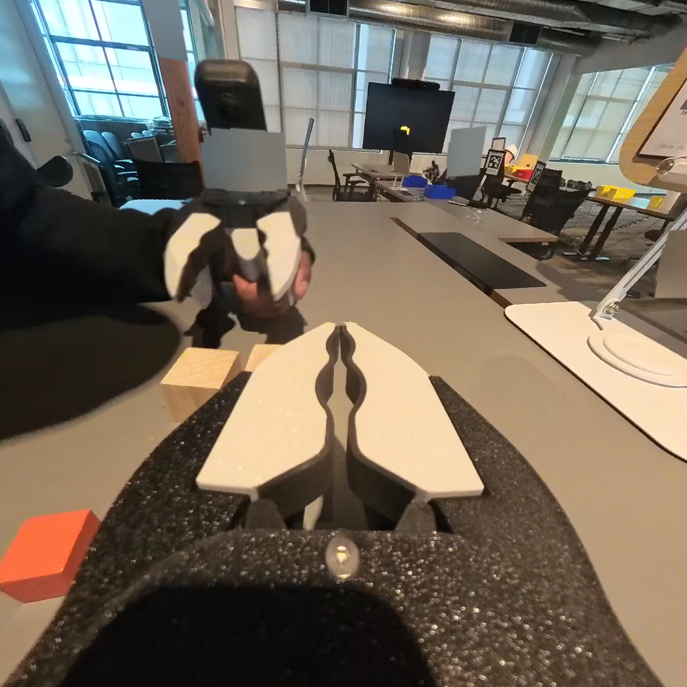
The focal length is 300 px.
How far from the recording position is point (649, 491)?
0.20m

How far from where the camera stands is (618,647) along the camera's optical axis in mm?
43

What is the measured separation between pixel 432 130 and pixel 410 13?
1655mm

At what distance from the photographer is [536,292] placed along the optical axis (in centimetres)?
42.4

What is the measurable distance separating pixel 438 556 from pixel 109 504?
19.4 cm

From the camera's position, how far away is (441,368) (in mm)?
280

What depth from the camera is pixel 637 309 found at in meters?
2.96

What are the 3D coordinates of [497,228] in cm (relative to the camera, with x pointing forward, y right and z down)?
(251.2, 127.0, -95.1)

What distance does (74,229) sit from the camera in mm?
301

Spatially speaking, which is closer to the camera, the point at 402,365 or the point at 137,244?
the point at 402,365

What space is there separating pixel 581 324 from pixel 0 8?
14.638 ft

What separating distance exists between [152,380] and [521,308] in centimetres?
40.4

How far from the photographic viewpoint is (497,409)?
0.24 meters

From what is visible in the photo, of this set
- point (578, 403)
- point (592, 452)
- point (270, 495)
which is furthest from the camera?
point (578, 403)

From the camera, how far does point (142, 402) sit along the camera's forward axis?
225mm

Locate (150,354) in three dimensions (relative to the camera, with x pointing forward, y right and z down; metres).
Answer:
(0.270, -0.173, 0.009)

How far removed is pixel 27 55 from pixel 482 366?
4.49 m

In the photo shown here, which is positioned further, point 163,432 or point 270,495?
point 163,432

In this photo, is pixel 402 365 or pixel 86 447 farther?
pixel 86 447

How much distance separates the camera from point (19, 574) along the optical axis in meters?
0.12

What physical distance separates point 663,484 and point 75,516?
33.8 cm

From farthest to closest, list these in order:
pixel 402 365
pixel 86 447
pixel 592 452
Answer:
pixel 592 452
pixel 86 447
pixel 402 365

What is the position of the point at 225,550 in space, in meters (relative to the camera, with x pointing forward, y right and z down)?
(0.049, -0.019, 0.033)
